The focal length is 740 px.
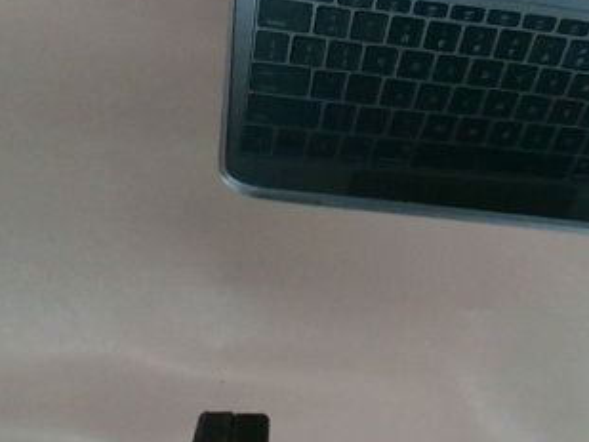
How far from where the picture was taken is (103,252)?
438 mm

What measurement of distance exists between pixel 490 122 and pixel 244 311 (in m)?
0.280

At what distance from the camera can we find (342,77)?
0.231 metres

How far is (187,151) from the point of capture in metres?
0.402

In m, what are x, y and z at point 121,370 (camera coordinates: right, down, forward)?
(-0.116, 0.099, 0.495)

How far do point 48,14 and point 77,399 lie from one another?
27.3 centimetres

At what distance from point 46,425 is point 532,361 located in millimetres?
340

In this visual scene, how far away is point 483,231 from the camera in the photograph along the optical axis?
44.5 cm

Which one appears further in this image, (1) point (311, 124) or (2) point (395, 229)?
(2) point (395, 229)

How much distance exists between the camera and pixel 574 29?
310 mm

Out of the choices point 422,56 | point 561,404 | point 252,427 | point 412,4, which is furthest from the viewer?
point 561,404

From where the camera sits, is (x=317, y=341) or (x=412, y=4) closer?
(x=412, y=4)

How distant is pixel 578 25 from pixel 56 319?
34.4 centimetres

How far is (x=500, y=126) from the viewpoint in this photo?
220mm

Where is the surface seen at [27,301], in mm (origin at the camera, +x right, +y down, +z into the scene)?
(-166, 50, 457)

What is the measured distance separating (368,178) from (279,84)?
5.4 centimetres

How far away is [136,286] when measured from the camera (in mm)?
455

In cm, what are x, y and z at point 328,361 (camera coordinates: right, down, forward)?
(2.3, 9.3, 50.0)

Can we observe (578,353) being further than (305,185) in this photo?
Yes

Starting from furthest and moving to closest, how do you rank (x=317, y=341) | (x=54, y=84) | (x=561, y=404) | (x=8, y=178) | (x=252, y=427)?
(x=561, y=404), (x=317, y=341), (x=8, y=178), (x=54, y=84), (x=252, y=427)

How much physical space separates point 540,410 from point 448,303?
13.2 cm

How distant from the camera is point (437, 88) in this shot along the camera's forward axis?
0.772ft

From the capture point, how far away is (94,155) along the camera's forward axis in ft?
1.311
